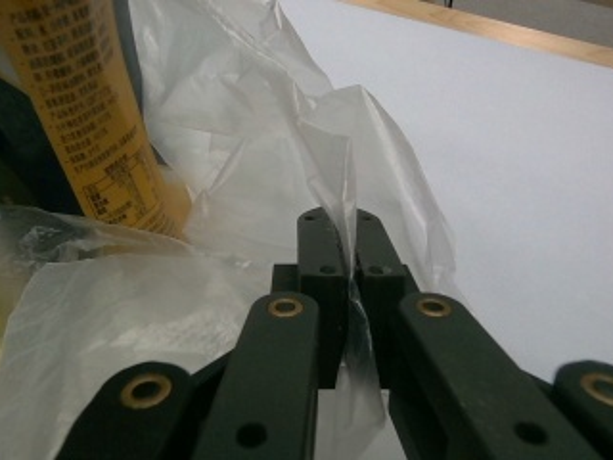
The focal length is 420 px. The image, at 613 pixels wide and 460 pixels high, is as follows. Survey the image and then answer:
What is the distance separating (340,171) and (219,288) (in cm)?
5.0

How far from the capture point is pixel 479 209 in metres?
0.180

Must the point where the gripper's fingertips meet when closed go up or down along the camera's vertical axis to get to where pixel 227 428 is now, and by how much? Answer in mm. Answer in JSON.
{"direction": "down", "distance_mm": 17}

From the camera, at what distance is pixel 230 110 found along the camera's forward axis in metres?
0.161

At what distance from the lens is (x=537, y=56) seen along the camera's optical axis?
0.856ft

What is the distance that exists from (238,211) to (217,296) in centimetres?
3.5

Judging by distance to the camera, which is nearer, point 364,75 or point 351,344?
point 351,344

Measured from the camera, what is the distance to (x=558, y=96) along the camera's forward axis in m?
0.234

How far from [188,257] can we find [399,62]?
18.7 centimetres

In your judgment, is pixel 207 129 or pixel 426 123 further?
pixel 426 123

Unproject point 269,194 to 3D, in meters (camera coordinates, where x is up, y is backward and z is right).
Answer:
(0.013, -0.149, -0.013)

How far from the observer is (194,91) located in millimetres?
162

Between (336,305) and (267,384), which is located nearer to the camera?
(267,384)

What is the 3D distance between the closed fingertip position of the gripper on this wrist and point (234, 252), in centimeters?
4.5

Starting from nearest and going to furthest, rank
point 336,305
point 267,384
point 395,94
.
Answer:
point 267,384 < point 336,305 < point 395,94

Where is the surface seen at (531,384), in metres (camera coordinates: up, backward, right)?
(-0.020, -0.054, 0.030)

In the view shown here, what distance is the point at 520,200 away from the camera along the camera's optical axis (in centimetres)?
18.5

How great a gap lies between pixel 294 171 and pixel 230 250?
3.5 centimetres

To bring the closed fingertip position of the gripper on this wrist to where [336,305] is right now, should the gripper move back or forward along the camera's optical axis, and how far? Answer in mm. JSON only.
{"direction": "back", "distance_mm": 32}

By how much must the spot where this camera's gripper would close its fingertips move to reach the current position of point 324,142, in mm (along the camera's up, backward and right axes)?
(34, -21, -4)

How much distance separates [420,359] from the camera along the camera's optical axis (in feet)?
0.205

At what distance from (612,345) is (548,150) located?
0.103 meters

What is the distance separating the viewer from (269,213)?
14.7cm

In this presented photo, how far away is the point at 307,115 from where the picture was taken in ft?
0.493

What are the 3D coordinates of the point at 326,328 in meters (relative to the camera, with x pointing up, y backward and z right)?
(-0.019, -0.080, 0.004)

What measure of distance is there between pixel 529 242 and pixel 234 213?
120mm

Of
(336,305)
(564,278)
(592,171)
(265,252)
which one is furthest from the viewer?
(592,171)
